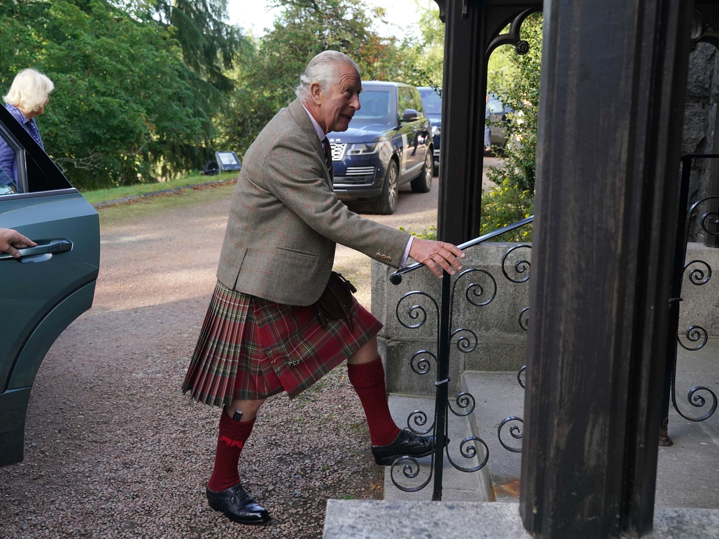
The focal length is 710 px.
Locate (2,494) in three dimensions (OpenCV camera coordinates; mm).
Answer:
(-1583, 998, 3146)

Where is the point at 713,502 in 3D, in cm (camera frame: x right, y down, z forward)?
(128, 84, 260)

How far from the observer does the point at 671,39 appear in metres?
1.35

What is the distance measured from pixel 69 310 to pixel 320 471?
1.35 m

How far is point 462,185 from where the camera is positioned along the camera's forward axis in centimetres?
389

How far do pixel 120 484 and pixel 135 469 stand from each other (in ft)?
0.47

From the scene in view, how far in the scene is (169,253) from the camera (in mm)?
8407

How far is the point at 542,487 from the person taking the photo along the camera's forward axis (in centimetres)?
156

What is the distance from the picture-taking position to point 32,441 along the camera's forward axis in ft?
12.0

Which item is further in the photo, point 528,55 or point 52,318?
point 528,55

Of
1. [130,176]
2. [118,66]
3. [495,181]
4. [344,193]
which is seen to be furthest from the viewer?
[130,176]

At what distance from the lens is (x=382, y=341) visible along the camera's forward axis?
4.09 meters

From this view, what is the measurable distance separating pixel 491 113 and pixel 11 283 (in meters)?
4.79

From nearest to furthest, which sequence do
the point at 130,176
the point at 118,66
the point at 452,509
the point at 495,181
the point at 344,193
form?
the point at 452,509 → the point at 495,181 → the point at 344,193 → the point at 118,66 → the point at 130,176

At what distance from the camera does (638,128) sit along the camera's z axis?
4.49 ft

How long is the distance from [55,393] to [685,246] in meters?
3.58

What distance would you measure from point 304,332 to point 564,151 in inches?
66.9

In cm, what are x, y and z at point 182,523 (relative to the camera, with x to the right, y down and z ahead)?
(-73, 105, 293)

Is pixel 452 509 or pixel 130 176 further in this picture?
pixel 130 176

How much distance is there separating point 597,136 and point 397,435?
214 cm

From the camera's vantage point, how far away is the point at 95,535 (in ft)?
9.33

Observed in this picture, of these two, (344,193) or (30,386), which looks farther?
(344,193)

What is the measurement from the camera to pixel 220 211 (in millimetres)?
11517
